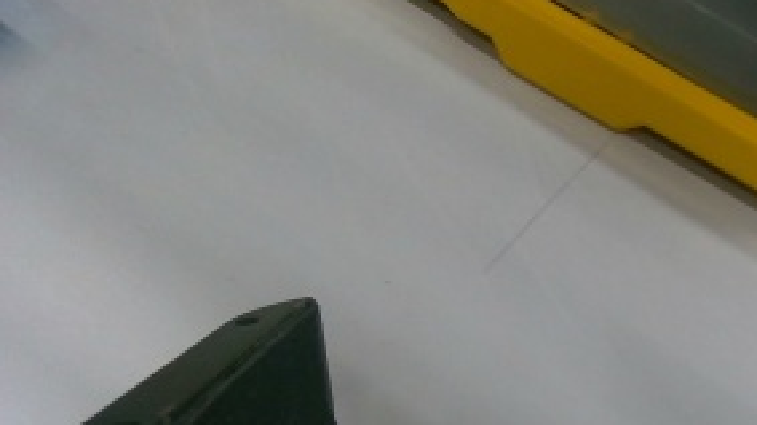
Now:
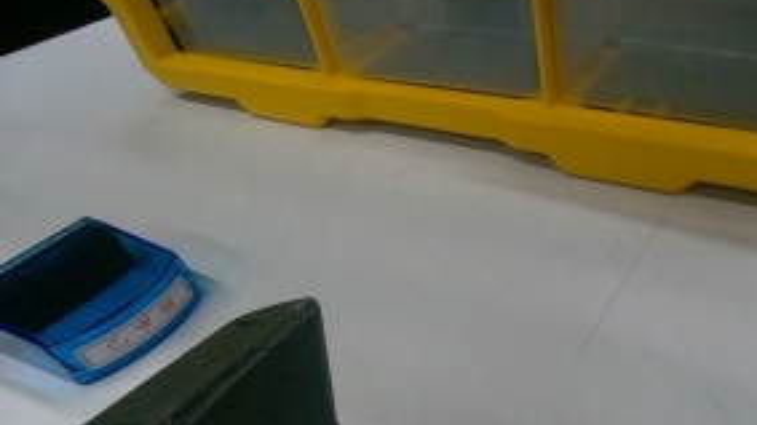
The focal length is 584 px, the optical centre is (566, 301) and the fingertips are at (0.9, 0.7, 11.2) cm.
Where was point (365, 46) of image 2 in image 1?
out of view
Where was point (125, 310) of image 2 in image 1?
out of view
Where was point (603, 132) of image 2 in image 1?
[566, 36]
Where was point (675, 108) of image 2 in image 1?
[641, 38]
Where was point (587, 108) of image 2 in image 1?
[552, 2]
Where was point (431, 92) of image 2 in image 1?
out of view
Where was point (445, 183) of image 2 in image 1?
[363, 24]
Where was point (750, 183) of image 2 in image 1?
[695, 145]
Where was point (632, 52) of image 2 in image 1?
out of view
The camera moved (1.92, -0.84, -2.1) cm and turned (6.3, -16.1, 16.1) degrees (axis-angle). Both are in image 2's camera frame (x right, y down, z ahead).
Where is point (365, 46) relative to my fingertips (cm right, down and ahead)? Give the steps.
Match in image 1: out of view, so can't triangulate
Depth ≈ 26.5 cm
Right of the camera ≈ -9.2 cm
Down from the camera ≈ -11.7 cm
From the fingertips = (right, down, depth) - fingertips = (-9.2, -11.7, 26.5) - (0.9, 0.7, 11.2) = (-10.1, -12.4, 15.3) cm
Between the fingers? no
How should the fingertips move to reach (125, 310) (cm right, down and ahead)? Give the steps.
Match in image 1: out of view, so can't triangulate
Depth ≈ 17.9 cm
Right of the camera ≈ -13.7 cm
Down from the camera ≈ 0.3 cm
From the fingertips = (right, down, depth) - fingertips = (-13.7, 0.3, 17.9) - (0.9, 0.7, 11.2) = (-14.6, -0.4, 6.7) cm
Between the fingers? no
